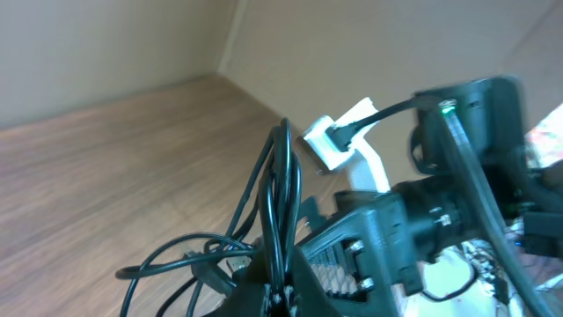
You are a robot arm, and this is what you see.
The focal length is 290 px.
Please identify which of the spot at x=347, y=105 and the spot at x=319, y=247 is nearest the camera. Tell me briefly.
The spot at x=319, y=247 is nearer the lens.
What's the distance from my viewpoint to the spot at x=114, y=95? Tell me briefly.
Somewhere near 64.9 cm.
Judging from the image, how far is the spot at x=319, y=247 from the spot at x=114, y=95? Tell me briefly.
roughly 66.3 cm
